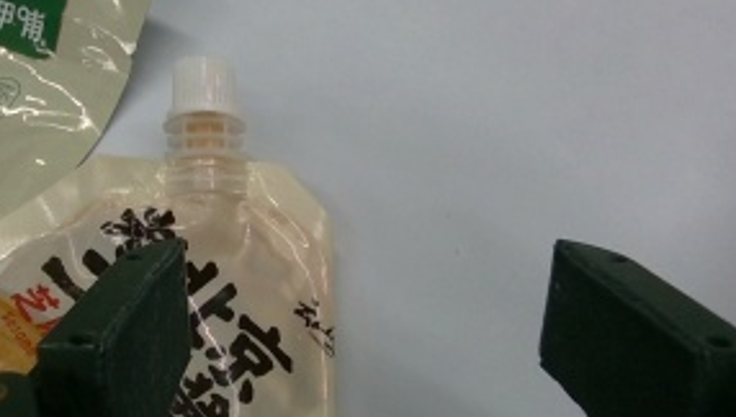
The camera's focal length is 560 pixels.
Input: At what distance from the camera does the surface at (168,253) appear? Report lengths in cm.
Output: 8.7 centimetres
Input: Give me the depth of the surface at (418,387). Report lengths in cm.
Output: 14.3 centimetres
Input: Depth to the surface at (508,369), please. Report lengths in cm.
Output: 15.0 centimetres
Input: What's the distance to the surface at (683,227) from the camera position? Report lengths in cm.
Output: 18.7 centimetres
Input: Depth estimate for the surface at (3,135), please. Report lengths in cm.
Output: 15.9 centimetres
